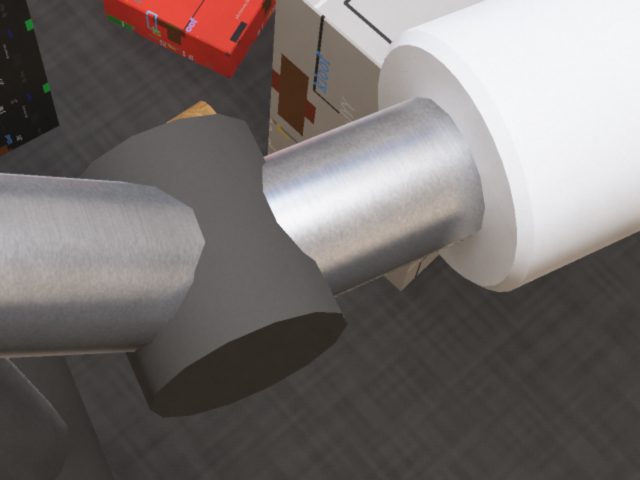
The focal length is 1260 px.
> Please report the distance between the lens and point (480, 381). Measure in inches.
23.7 in
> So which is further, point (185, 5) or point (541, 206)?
point (185, 5)
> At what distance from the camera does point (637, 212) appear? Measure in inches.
12.8 in
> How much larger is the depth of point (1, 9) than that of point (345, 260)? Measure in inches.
8.8 in
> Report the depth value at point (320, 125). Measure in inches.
21.8 in
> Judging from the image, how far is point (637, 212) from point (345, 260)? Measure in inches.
3.1 in
